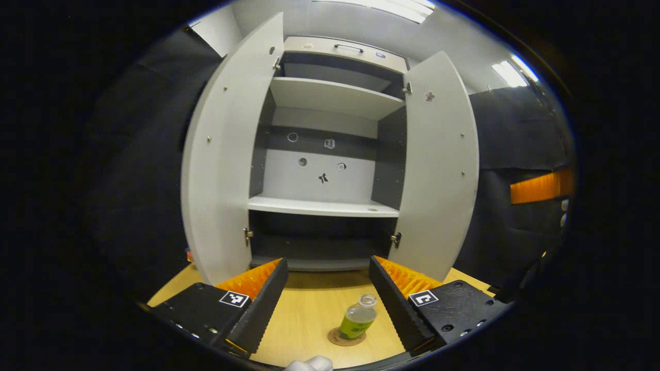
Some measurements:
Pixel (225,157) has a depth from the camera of 0.234 m.
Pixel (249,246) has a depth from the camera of 0.399 m.
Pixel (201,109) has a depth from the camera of 0.134 m.
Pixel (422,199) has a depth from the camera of 0.382 m.
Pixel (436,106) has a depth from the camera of 0.317 m.
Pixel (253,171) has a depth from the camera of 0.468 m.
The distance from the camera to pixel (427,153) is 0.372 m.
